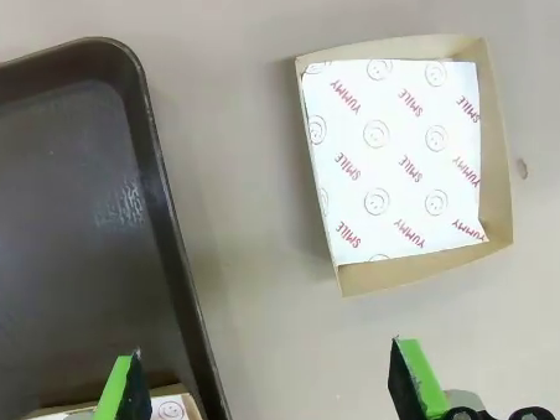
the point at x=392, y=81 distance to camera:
27 cm.
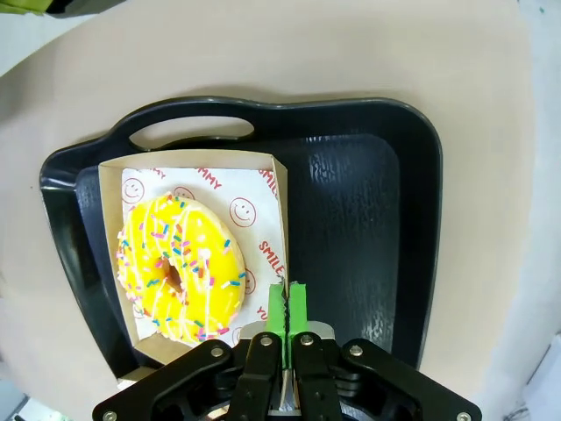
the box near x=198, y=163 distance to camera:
18 cm.
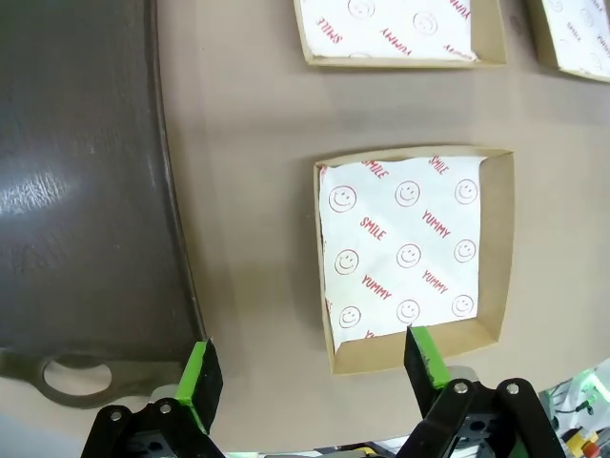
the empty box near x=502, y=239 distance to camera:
21 cm.
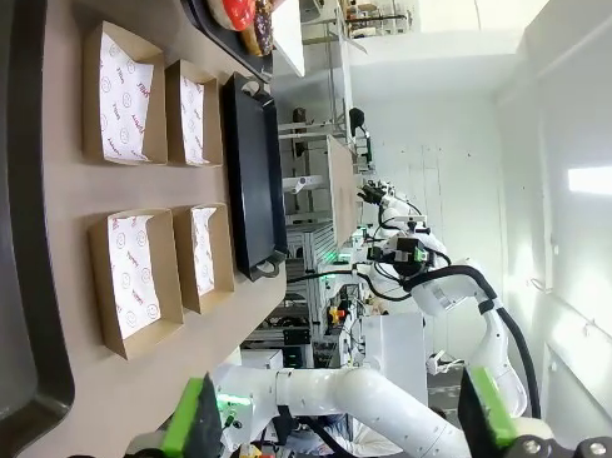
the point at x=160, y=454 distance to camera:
10 cm.
